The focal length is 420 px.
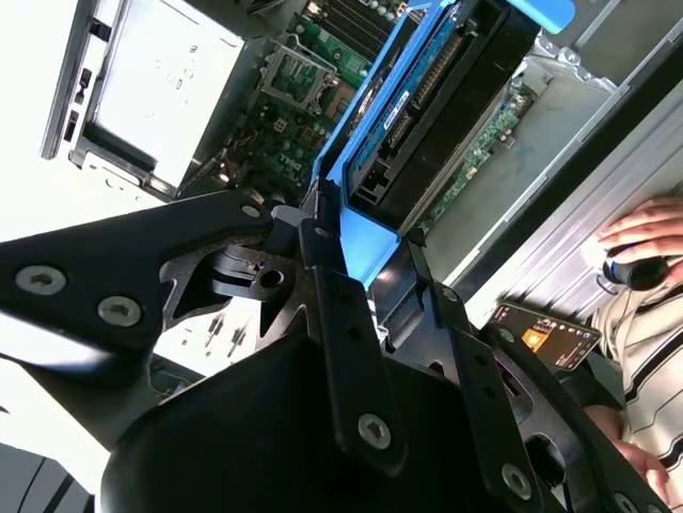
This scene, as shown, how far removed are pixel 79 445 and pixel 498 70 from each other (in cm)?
14.0

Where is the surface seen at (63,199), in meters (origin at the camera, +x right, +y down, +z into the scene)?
(-0.228, -0.045, 0.345)

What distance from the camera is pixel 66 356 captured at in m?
0.06

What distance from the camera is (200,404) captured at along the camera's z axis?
62mm

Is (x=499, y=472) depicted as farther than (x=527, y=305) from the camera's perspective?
No

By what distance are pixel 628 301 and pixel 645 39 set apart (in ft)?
1.19

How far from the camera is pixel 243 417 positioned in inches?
2.50

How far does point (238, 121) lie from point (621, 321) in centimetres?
56.6

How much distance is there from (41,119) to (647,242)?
1.992 ft

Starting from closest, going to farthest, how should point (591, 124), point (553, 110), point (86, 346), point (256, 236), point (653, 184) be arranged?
point (86, 346) < point (256, 236) < point (591, 124) < point (553, 110) < point (653, 184)

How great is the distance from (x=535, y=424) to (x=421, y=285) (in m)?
0.05

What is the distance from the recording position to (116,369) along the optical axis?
0.06 metres

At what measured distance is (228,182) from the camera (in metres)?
0.45

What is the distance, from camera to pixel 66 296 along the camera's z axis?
6.4cm

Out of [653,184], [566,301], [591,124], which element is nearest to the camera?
[591,124]

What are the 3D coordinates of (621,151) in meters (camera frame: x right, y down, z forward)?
(0.317, -0.116, 0.470)

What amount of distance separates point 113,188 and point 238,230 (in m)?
0.28

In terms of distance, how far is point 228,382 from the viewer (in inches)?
2.68

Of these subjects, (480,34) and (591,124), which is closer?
(480,34)

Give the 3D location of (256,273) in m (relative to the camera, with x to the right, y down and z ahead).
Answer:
(-0.021, 0.005, 0.107)

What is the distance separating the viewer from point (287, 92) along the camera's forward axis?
431mm

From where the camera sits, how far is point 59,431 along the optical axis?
0.06 metres

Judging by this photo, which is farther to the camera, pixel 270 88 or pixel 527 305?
pixel 527 305
